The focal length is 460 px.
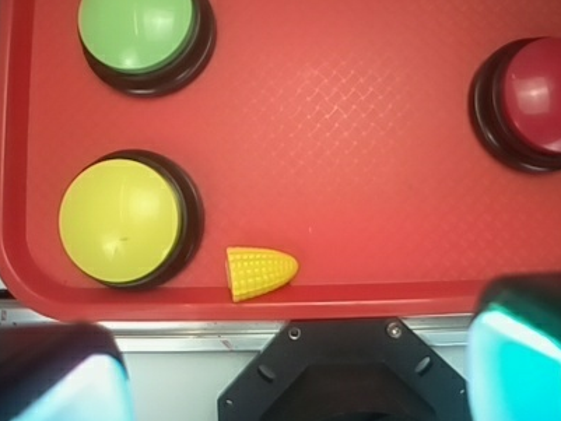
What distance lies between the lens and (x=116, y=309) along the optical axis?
11.31 inches

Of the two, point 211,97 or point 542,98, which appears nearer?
point 542,98

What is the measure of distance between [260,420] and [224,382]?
37mm

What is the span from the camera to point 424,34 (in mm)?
296

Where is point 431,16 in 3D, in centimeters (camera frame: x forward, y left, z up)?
(29.6, -10.1, 13.0)

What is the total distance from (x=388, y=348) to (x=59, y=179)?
0.763ft

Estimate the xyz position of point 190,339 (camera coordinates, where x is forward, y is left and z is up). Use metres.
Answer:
(0.297, 0.057, -0.081)

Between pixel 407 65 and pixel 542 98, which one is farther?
pixel 407 65

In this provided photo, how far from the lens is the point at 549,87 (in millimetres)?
251

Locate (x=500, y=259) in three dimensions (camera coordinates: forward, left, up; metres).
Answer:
(0.288, -0.140, -0.032)

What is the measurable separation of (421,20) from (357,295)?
0.186 metres

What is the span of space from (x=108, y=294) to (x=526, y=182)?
277 mm

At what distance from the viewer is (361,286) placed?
11.45 inches

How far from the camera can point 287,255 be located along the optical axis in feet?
0.960

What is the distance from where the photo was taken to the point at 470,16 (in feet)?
0.968

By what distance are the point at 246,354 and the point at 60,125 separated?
19.1 cm

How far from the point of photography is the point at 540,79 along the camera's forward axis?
0.825 ft

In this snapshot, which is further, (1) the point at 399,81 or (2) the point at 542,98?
(1) the point at 399,81

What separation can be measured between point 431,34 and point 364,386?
0.223 metres

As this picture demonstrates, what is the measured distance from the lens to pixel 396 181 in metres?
0.292

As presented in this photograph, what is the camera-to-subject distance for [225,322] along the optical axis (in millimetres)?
295
